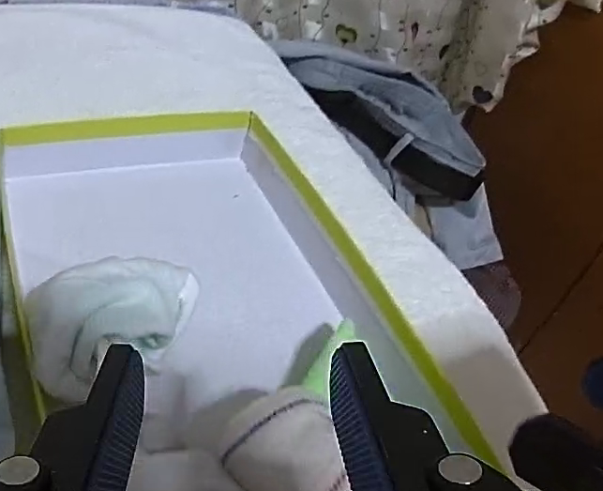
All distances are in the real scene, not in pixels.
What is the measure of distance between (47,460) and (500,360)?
10.28 inches

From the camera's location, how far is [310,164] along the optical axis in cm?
37.4

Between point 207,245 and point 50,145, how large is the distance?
3.94 inches

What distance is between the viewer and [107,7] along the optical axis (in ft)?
1.526

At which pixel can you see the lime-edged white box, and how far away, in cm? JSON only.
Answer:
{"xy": [308, 194], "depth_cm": 30.3}

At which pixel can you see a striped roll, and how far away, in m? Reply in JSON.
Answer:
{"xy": [298, 465], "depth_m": 0.170}

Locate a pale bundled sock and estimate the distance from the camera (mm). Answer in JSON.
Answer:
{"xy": [111, 314], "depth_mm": 192}

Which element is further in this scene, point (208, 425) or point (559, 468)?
point (208, 425)

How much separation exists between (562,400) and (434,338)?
0.874m

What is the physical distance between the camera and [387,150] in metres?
0.657

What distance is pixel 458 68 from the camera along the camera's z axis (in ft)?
3.203

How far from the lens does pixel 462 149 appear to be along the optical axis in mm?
706

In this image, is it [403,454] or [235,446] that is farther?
[235,446]

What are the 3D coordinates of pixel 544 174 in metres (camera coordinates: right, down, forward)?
(0.444, -0.122, 0.980)

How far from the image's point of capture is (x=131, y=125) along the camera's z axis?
302mm

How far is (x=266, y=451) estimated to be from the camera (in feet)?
0.571

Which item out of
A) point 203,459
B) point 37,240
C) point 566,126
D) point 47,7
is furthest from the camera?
point 566,126

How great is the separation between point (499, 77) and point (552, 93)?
0.355 feet

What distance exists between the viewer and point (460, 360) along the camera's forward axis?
0.939 ft

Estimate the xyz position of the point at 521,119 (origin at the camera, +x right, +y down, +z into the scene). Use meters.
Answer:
(0.411, -0.224, 0.995)
